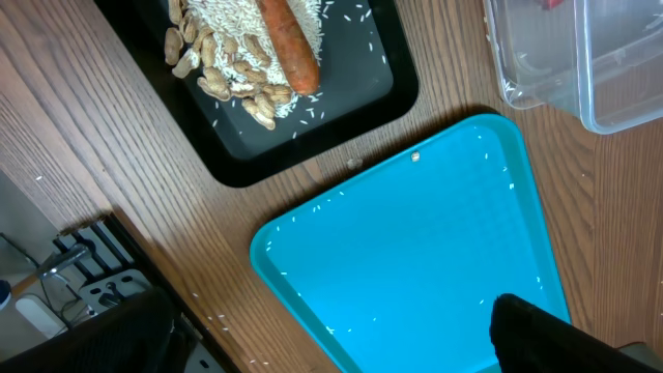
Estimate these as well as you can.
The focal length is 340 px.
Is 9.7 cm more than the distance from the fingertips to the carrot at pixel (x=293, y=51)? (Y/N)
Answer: N.
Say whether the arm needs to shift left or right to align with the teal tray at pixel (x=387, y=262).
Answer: right
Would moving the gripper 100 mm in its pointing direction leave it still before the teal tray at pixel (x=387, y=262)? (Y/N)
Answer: Y.
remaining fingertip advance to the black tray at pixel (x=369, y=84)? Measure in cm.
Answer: 23.7
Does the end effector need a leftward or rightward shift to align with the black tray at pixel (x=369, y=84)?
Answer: right
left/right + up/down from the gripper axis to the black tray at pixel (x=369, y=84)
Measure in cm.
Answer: right 3.3, up 2.3
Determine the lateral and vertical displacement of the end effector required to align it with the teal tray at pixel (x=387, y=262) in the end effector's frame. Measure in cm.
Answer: right 6.5, down 17.8
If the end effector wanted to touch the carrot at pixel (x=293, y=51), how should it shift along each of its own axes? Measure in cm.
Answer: left 2.9, up 5.3, forward 19.9
